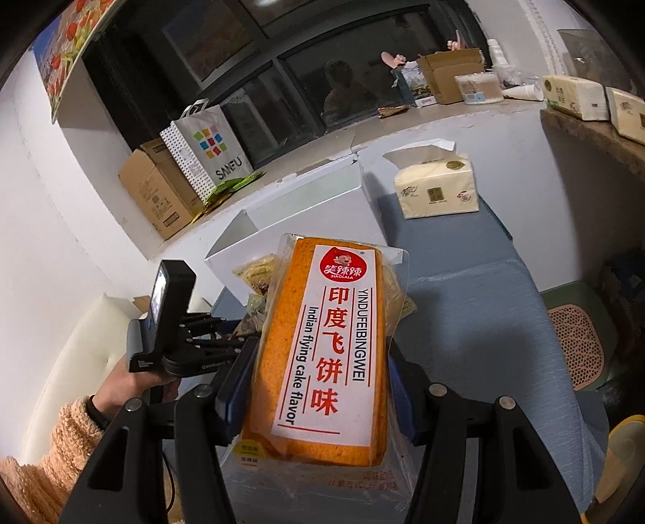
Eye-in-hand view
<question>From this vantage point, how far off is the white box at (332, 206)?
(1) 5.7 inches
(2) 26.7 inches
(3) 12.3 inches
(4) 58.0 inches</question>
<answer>(3) 12.3 inches</answer>
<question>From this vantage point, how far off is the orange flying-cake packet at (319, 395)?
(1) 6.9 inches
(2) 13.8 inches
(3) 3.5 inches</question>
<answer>(3) 3.5 inches</answer>
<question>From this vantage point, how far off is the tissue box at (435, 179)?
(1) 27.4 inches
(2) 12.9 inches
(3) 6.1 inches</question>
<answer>(2) 12.9 inches</answer>
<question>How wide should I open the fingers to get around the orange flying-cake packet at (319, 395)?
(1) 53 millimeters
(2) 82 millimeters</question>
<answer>(1) 53 millimeters</answer>
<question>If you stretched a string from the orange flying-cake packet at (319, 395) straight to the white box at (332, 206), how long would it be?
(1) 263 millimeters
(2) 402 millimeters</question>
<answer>(1) 263 millimeters</answer>
